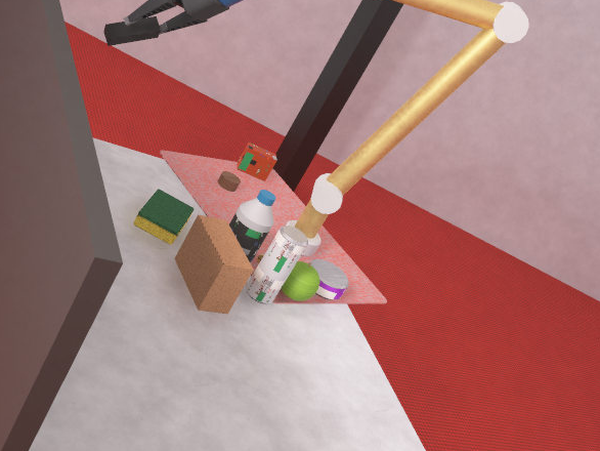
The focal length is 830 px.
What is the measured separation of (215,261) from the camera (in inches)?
50.18

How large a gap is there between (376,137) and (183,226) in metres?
0.39

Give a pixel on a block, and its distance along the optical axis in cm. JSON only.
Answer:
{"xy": [131, 31], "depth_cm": 148.9}

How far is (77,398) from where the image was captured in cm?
101.2

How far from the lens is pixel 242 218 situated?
141.2 centimetres

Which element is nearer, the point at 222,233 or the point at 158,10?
the point at 222,233

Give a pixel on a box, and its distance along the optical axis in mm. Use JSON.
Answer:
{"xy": [213, 264], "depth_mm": 1278}

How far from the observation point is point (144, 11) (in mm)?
1428

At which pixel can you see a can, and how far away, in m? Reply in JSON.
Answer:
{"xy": [330, 280], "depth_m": 1.511}

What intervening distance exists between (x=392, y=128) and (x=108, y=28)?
535 millimetres

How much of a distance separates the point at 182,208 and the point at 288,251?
244 mm

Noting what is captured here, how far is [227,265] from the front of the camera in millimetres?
1259

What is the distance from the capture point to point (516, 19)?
1.39 m

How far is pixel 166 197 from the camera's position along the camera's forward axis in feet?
4.87

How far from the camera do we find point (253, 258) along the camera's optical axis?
1.51 m

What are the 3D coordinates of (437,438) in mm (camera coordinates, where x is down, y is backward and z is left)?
(736, -2830, -476)

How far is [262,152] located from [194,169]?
0.570 ft

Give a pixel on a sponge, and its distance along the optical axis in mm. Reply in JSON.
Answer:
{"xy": [164, 216], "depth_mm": 1424}

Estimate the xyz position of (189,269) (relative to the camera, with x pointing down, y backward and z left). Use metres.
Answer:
(0.070, -1.334, 0.177)
